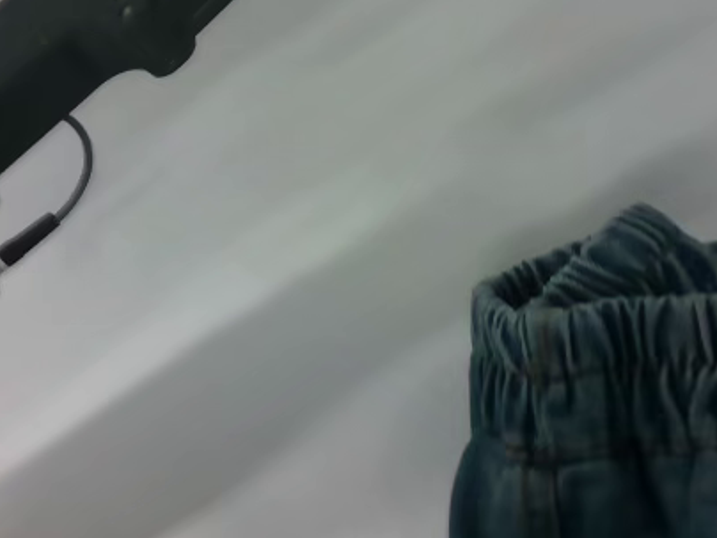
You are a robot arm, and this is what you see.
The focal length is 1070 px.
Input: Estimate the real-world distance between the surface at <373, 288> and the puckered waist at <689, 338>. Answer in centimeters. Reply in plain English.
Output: The distance separating the surface at <373, 288> and the puckered waist at <689, 338> is roughly 12 centimeters.
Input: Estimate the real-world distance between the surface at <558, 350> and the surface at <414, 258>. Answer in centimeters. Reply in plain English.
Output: The distance separating the surface at <558, 350> and the surface at <414, 258> is roughly 8 centimeters.
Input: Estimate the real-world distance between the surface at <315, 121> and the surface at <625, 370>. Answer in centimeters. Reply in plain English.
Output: The distance separating the surface at <315, 121> and the surface at <625, 370> is roughly 19 centimeters.
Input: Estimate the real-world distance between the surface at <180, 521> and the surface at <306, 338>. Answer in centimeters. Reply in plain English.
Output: The distance separating the surface at <180, 521> and the surface at <306, 338> is roughly 8 centimeters.
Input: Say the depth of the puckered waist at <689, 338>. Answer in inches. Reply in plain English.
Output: The distance between the lens and the puckered waist at <689, 338> is 13 inches.
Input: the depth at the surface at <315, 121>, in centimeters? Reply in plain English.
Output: The surface at <315, 121> lies at roughly 47 centimeters from the camera.
